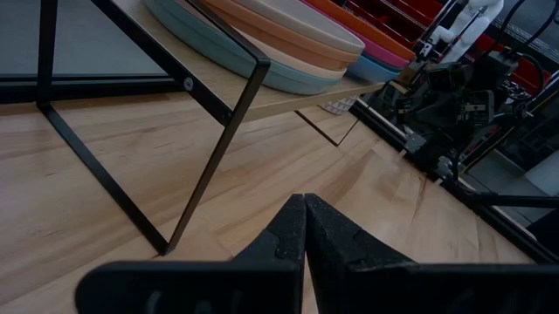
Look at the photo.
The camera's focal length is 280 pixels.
### please estimate depth for the surface at [385, 231]
(Unit: centimeters)
42.3

### please estimate depth for the surface at [205, 249]
(Unit: centimeters)
25.4

### please estimate depth for the surface at [272, 45]
(Unit: centimeters)
17.5

### please estimate depth for the surface at [66, 141]
(Unit: centimeters)
26.3

### please estimate depth for the surface at [142, 115]
(Unit: centimeters)
34.4

### please estimate depth for the surface at [182, 133]
(Unit: centimeters)
35.7

### What's the z-distance of the surface at [291, 260] from the camera? (Unit: centimeters)
5.9

